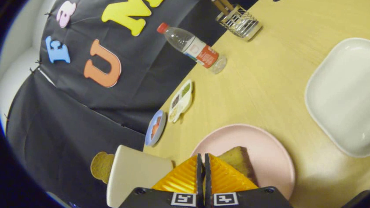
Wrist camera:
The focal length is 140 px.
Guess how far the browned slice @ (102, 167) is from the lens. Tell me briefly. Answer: Around 26 centimeters.
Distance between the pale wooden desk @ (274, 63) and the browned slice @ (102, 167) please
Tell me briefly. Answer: About 46 centimeters, straight-line.
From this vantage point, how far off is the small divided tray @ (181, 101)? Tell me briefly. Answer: Close to 54 centimeters.
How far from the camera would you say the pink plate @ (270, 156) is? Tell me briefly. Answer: 14 centimeters.
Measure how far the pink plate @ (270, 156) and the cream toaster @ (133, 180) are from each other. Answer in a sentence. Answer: It comes to 28 centimeters.
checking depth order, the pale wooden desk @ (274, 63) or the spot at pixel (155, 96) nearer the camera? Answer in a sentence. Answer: The pale wooden desk @ (274, 63) is nearer.
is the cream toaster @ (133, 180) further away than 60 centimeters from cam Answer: no
